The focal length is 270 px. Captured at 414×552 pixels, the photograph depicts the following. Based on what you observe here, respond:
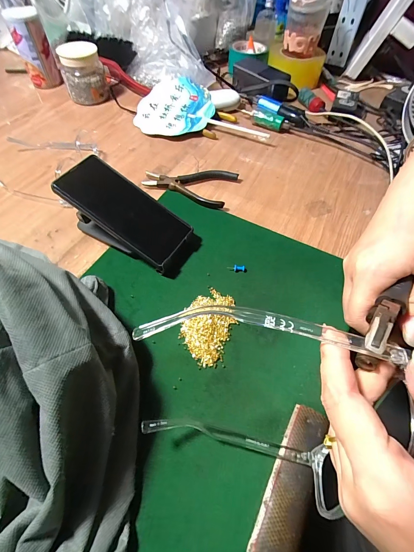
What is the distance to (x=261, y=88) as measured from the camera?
54.8cm

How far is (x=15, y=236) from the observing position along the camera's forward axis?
378 millimetres

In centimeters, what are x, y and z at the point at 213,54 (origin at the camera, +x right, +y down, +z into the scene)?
(1.5, -54.2, 66.5)

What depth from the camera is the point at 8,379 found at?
0.18m

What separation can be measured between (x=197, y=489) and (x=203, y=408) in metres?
0.06

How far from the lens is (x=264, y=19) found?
652 millimetres

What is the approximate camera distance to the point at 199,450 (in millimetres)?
244

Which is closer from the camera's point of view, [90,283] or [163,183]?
[90,283]

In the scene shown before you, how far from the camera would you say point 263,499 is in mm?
223

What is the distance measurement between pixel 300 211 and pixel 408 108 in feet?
0.88

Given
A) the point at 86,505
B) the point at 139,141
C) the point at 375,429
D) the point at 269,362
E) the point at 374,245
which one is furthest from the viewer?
the point at 139,141

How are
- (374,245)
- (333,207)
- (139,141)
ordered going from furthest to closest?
(139,141) → (333,207) → (374,245)

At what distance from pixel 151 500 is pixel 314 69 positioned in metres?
0.83

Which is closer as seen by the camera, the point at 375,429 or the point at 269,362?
the point at 375,429

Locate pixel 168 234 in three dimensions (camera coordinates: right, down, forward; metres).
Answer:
(-0.049, -0.052, 0.344)

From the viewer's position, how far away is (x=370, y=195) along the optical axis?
42.9cm

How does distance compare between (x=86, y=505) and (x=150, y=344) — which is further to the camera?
(x=150, y=344)

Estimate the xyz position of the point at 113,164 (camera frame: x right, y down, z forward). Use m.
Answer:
(-0.157, -0.187, 0.457)

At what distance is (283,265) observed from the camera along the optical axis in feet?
1.16

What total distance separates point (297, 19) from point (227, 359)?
66.5cm

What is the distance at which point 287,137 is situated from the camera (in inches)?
20.42

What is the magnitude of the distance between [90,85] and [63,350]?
0.57 m

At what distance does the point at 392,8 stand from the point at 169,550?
3.022 feet
